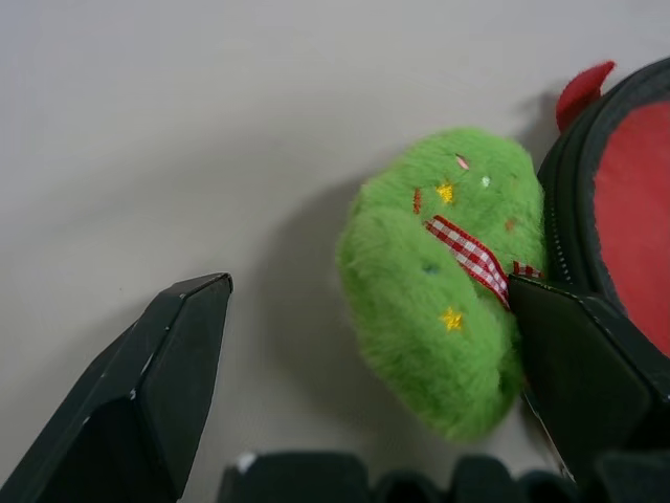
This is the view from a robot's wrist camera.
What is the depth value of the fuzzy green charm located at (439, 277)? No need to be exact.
0.08 m
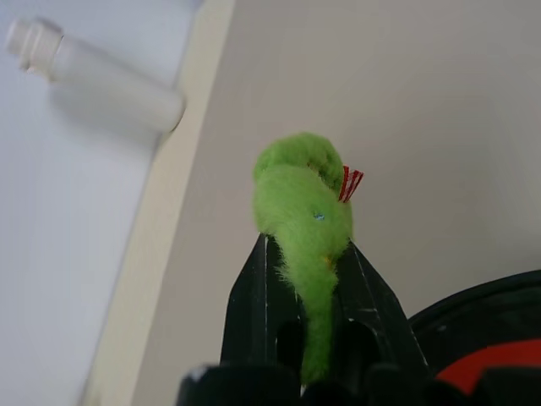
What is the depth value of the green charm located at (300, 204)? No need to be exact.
0.07 m
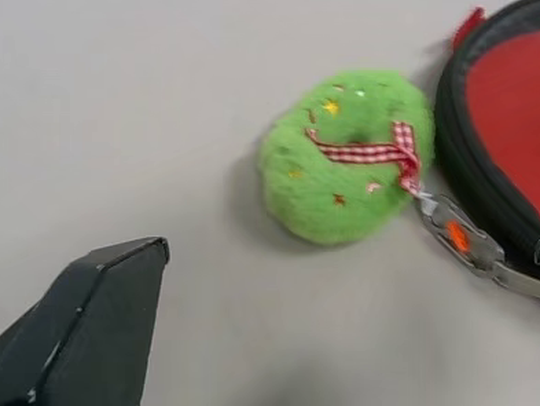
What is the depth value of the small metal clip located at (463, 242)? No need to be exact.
0.17 m
